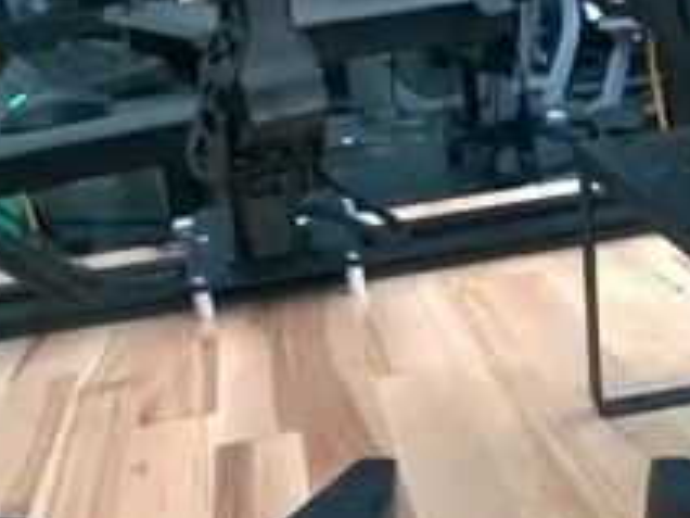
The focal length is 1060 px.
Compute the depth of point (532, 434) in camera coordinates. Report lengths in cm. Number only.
50.7
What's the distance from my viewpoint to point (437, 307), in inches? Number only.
27.4
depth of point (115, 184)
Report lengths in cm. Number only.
125.1
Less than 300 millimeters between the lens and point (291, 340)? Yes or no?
no
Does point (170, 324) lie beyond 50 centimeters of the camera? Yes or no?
yes
